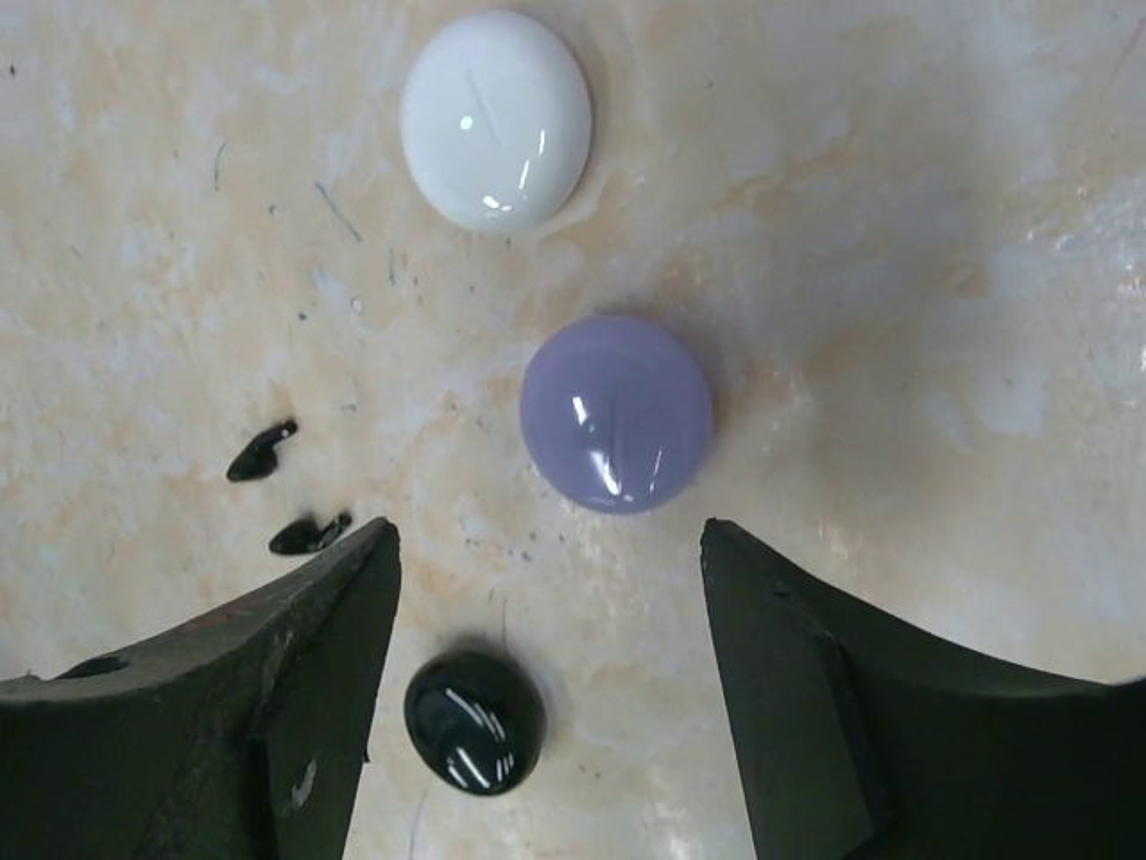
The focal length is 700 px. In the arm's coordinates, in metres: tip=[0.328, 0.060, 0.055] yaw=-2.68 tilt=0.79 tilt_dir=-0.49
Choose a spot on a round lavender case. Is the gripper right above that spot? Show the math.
Round lavender case: at (616, 412)
Spot straight below the gripper: (607, 497)
Offset right in the picture ≈ 0.001 m
Offset up in the picture ≈ 0.021 m
Picture right, in the arm's axes = (cos(yaw), sin(yaw)) = (cos(-2.68), sin(-2.68)) = (-0.895, -0.445)
Picture up, in the arm's axes = (-sin(yaw), cos(yaw)) = (0.445, -0.895)
Move = offset right × picture right + offset up × picture up = 0.001 × (-0.895, -0.445) + 0.021 × (0.445, -0.895) = (0.008, -0.019) m
Target = tip + move = (0.328, 0.060) + (0.008, -0.019) = (0.336, 0.041) m
Length of the move = √(0.008² + (-0.019)²) = 0.021 m
Lined up (within 0.02 m)? 0.021 ≥ 0.02, so no
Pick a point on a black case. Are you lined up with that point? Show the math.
Black case: at (473, 721)
Spot straight below the gripper: (607, 497)
Offset right in the picture ≈ -0.046 m
Offset up in the picture ≈ -0.083 m
Picture right, in the arm's axes = (cos(yaw), sin(yaw)) = (cos(-2.68), sin(-2.68)) = (-0.895, -0.445)
Picture up, in the arm's axes = (-sin(yaw), cos(yaw)) = (0.445, -0.895)
Move = offset right × picture right + offset up × picture up = -0.046 × (-0.895, -0.445) + (-0.083) × (0.445, -0.895) = (0.004, 0.095) m
Target = tip + move = (0.328, 0.060) + (0.004, 0.095) = (0.332, 0.155) m
Length of the move = √(0.004² + 0.095²) = 0.095 m
Lined up (within 0.02 m)? 0.095 ≥ 0.02, so no
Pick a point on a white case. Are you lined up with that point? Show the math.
White case: at (496, 120)
Spot straight below the gripper: (607, 497)
Offset right in the picture ≈ -0.029 m
Offset up in the picture ≈ 0.086 m
Picture right, in the arm's axes = (cos(yaw), sin(yaw)) = (cos(-2.68), sin(-2.68)) = (-0.895, -0.445)
Picture up, in the arm's axes = (-sin(yaw), cos(yaw)) = (0.445, -0.895)
Move = offset right × picture right + offset up × picture up = -0.029 × (-0.895, -0.445) + 0.086 × (0.445, -0.895) = (0.064, -0.064) m
Target = tip + move = (0.328, 0.060) + (0.064, -0.064) = (0.392, -0.004) m
Length of the move = √(0.064² + (-0.064)²) = 0.091 m
Lined up (within 0.02 m)? 0.091 ≥ 0.02, so no
